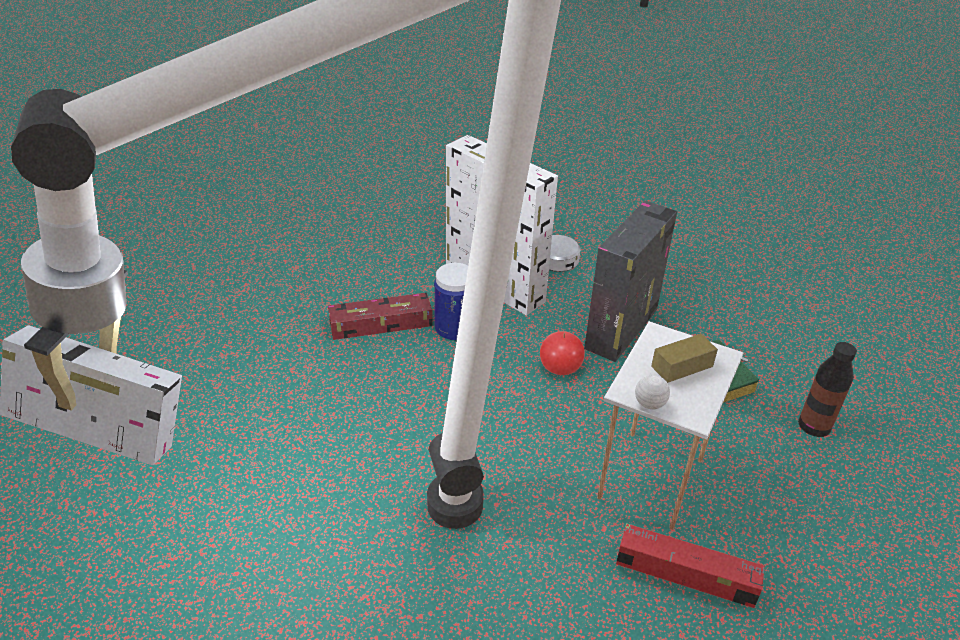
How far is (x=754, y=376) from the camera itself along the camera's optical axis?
4.446 ft

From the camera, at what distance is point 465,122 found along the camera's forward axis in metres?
2.104

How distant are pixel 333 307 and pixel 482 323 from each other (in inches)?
22.69

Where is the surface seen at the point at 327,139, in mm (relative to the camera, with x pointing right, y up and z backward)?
(-372, 440, -2015)

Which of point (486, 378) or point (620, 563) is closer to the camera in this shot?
point (486, 378)

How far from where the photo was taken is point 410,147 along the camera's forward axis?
199.4cm

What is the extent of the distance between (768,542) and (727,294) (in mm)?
566

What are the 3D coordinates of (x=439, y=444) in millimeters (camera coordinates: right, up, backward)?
(-54, -166, -1103)

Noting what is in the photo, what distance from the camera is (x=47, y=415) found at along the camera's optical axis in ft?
2.855

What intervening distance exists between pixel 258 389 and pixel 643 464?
62.3 cm

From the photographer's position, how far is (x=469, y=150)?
4.686 ft

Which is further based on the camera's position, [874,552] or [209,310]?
[209,310]

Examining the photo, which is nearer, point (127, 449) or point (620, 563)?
point (127, 449)

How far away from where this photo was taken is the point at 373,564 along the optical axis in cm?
109.6

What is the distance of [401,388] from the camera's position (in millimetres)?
1354

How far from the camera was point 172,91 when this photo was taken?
66.6 centimetres

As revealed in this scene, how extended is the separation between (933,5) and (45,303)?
10.240ft
